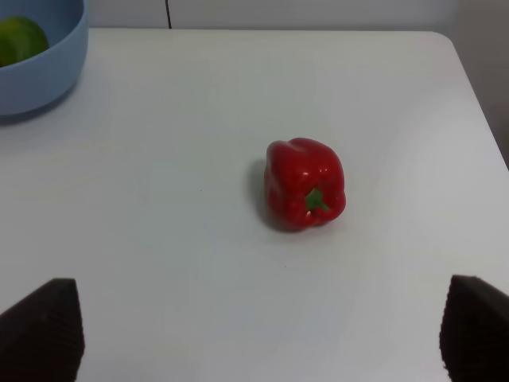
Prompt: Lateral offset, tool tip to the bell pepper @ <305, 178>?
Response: Right: 4.2 cm.

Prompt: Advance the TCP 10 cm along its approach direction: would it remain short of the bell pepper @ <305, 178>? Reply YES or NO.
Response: YES.

